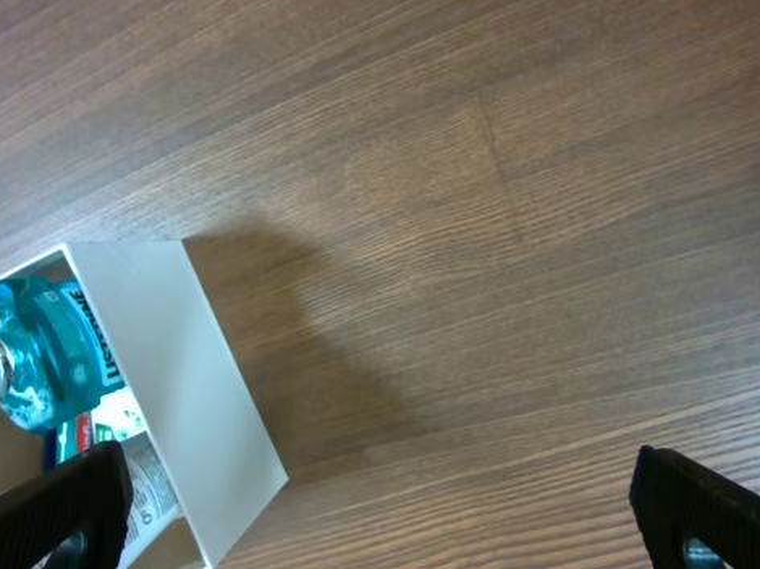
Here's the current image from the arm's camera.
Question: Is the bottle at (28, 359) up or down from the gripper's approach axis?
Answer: down

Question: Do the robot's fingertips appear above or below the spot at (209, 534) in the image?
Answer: above

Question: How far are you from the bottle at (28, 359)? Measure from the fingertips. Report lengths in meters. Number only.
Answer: 0.214

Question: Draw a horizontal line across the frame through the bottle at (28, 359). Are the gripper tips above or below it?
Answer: below

